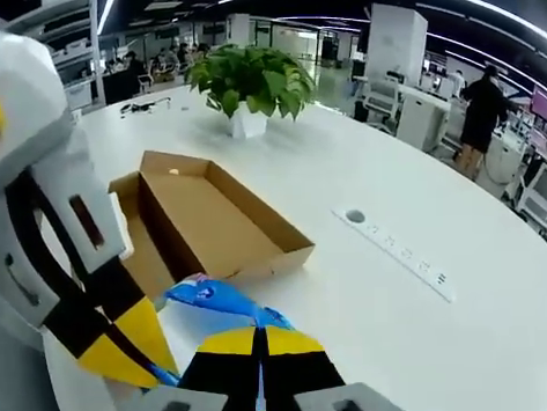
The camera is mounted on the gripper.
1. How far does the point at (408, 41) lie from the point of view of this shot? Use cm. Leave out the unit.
353.8
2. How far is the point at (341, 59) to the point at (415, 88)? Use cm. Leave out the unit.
207.4
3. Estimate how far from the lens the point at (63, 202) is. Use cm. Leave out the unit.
7.6
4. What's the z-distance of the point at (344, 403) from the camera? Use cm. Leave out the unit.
4.8
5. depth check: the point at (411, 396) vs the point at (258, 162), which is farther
point at (258, 162)
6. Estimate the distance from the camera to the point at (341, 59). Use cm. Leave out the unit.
514.8
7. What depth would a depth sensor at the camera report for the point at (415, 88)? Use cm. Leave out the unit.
398.3
